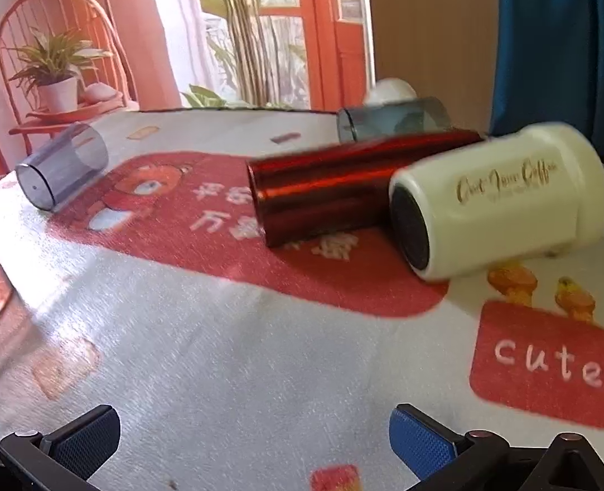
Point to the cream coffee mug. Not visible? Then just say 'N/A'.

<497, 204>

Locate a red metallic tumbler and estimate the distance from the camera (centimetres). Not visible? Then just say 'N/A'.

<346, 187>, 27.3 centimeters

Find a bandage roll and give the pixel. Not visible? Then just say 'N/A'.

N/A

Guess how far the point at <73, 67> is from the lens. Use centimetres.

79.4 centimeters

